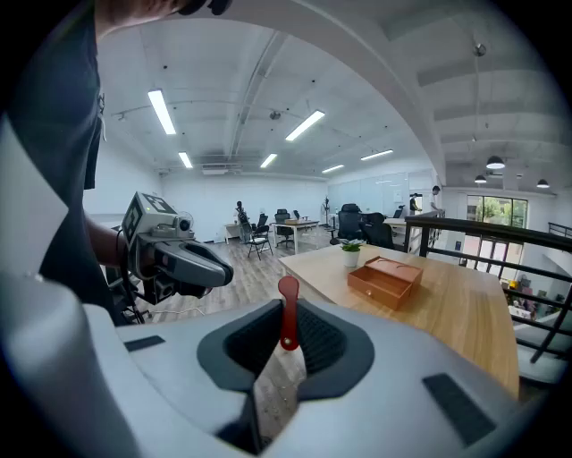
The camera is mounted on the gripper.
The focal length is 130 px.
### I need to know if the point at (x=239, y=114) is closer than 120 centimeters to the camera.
No

